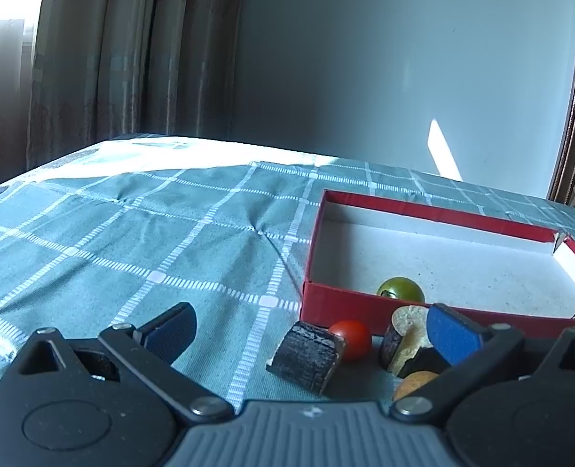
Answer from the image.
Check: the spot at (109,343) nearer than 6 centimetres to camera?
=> no
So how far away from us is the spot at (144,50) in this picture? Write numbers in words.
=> eighty-four centimetres
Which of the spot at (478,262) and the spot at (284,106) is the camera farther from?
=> the spot at (284,106)
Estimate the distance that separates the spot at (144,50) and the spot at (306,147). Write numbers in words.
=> sixty-six centimetres
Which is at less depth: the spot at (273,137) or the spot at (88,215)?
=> the spot at (88,215)
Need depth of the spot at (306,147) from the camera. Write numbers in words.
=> one hundred twenty-three centimetres
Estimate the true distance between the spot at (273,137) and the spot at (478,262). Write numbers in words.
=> one hundred five centimetres
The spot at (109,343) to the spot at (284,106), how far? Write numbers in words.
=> one hundred twenty-three centimetres
